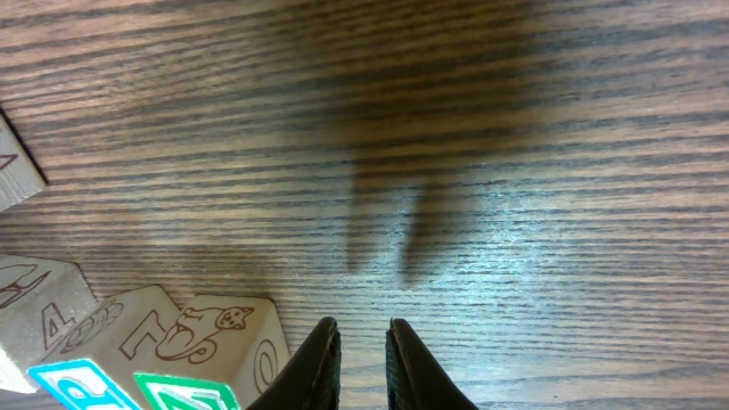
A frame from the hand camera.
Q1. What's the depth of the surface at (295,50) in this frame, in millimeters?
A1. 79

Q2. Quick one: depth of the surface at (347,280), in millimeters?
A2. 109

Q3. What distance separates the surface at (183,39) from the camera, in millimeters?
A3. 82

Q4. Range to the surface at (239,81), in millimeters?
A4. 85

Q5. what is distance of the surface at (590,172) to the camera
Answer in millimeters.
A5. 80

Q6. What's the distance from my viewpoint to the surface at (410,172), in millimeters?
A6. 89

Q7. If you measured straight from the surface at (183,39) to the surface at (590,172) with a ruler, what would you get, in millimeters?
A7. 95

